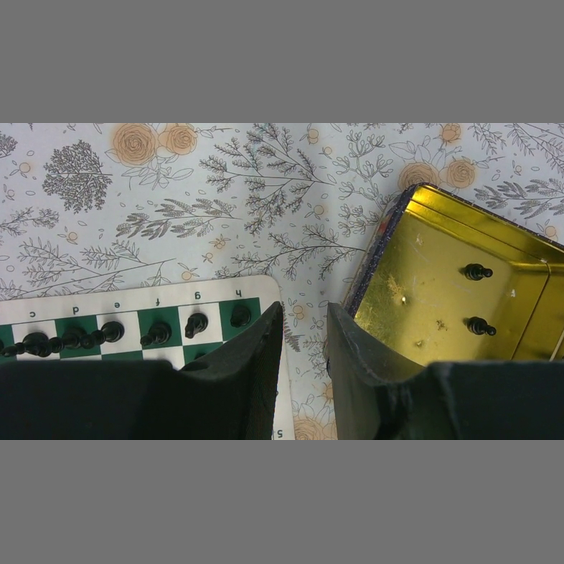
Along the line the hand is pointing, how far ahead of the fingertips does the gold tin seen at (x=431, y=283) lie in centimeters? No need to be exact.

around 9 cm

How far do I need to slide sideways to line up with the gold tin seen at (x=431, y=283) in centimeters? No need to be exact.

12 cm to the right

